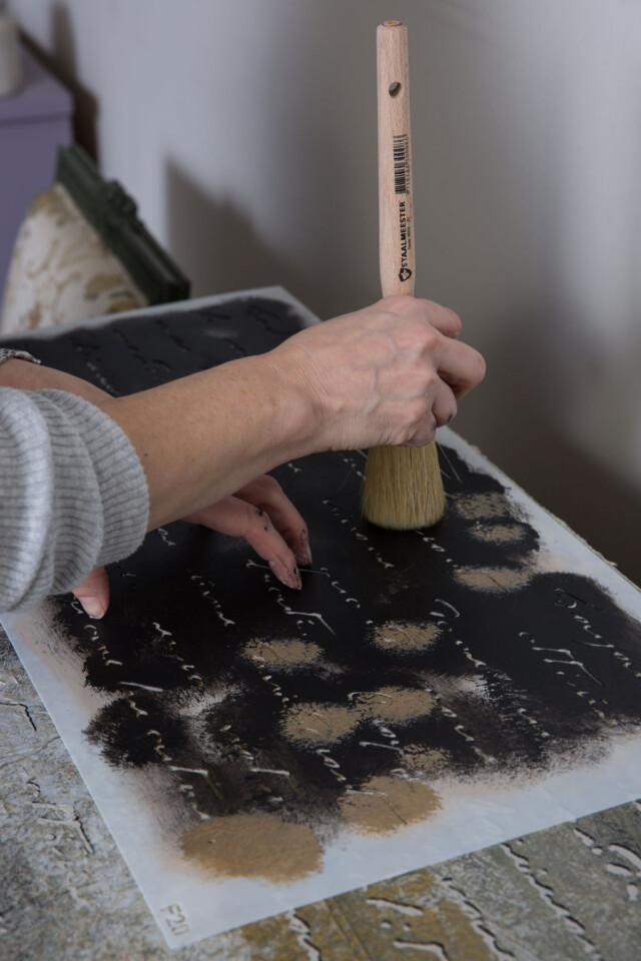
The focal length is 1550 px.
What width must the gripper clear to close on the wooden brush handle (cm)? Tell me briefly.
Answer:
2.1 cm or so.
Guess the length of the ribbed sweater cuff near 111,476. (in cm) Tell me briefly.
Answer:
Around 9.7 cm long.
Okay, the stencil brush versus the ribbed sweater cuff near 111,476: which one's closer to the camera? Tell me briefly.
Answer:
The ribbed sweater cuff is closer to the camera.
What is the maximum extent of the stencil brush (cm)? Tell me briefly.
Answer:
That's around 34.0 cm.
